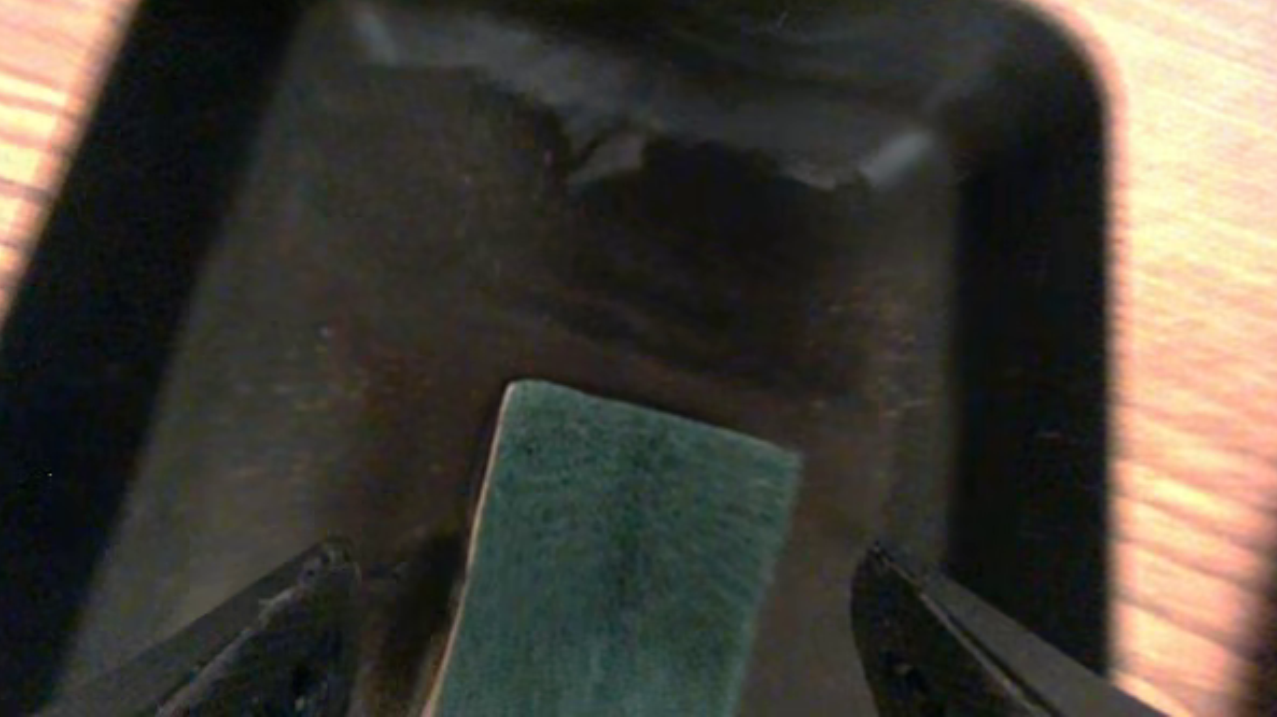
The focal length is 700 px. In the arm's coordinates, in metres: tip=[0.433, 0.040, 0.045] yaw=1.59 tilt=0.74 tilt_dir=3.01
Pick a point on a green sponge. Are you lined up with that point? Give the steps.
Green sponge: pixel (625, 556)
Spot straight below the gripper: (571, 560)
Error right in the picture ≈ 0.011 m
Error up in the picture ≈ 0.001 m
Picture right, in the arm's axes = (cos(yaw), sin(yaw)) = (cos(1.59), sin(1.59)) = (-0.019, 1.000)
Picture up, in the arm's axes = (-sin(yaw), cos(yaw)) = (-1.000, -0.019)
Move = error right × picture right + error up × picture up = 0.011 × (-0.019, 1.000) + 0.001 × (-1.000, -0.019) = (-0.001, 0.011) m
Target = tip + move = (0.433, 0.040) + (-0.001, 0.011) = (0.432, 0.051) m
Length of the move = √((-0.001)² + 0.011²) = 0.011 m
Lined up (within 0.02 m)? 0.011 < 0.02, so yes
